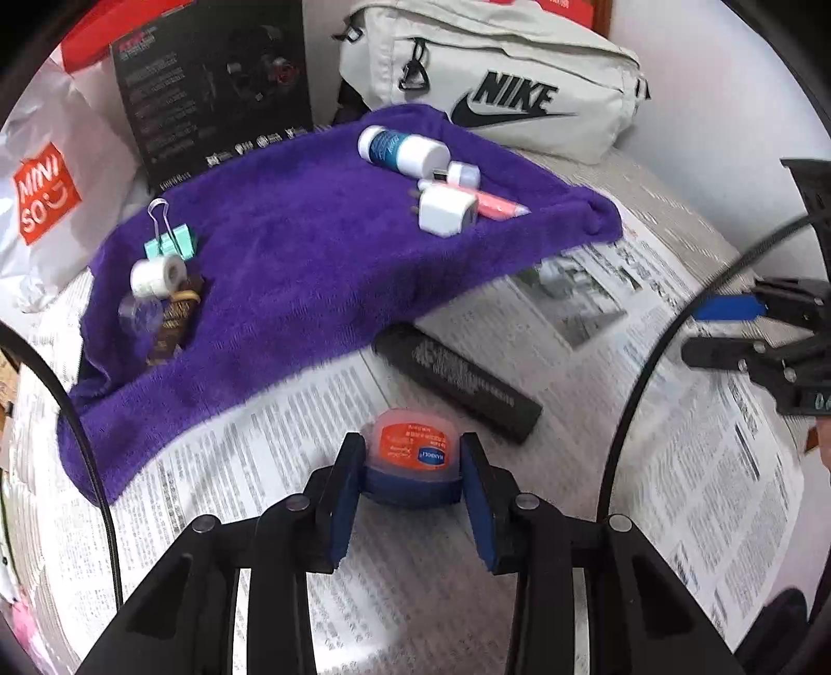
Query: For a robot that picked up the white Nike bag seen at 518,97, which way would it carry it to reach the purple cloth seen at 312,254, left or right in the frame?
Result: Left
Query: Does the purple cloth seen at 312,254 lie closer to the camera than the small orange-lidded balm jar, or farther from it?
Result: Farther
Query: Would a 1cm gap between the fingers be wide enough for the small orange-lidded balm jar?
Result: Nope
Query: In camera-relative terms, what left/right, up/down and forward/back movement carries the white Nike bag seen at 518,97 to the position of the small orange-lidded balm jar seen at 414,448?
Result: Left: 11.2cm; down: 30.7cm; back: 12.9cm
